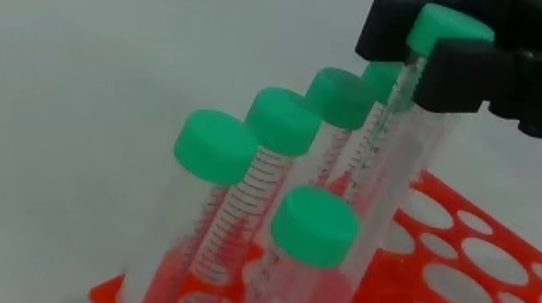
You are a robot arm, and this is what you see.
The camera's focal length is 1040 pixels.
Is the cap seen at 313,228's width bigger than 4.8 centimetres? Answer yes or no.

no

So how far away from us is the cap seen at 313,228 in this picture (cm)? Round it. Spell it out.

twenty-six centimetres

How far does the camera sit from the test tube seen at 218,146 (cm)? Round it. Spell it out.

twenty-seven centimetres

